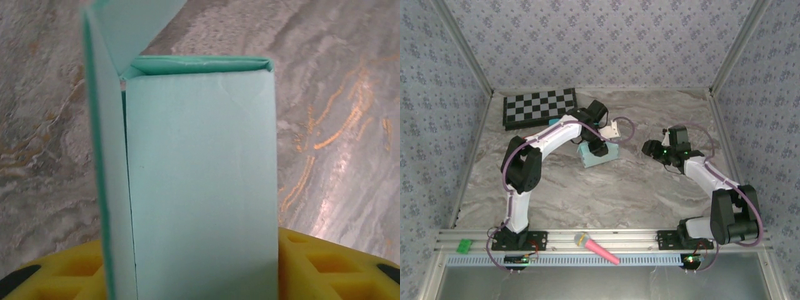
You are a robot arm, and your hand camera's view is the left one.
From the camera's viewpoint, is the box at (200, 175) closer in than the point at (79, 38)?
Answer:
yes
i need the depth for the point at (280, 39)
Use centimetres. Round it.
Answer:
Looks like 16 centimetres.
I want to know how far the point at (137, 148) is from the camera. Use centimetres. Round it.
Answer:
Close to 6 centimetres.
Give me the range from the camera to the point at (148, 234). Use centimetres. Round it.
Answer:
About 6 centimetres from the camera.
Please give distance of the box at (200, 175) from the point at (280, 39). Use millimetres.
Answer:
Around 137 millimetres, point to point.
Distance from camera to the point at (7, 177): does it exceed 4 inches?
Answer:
yes
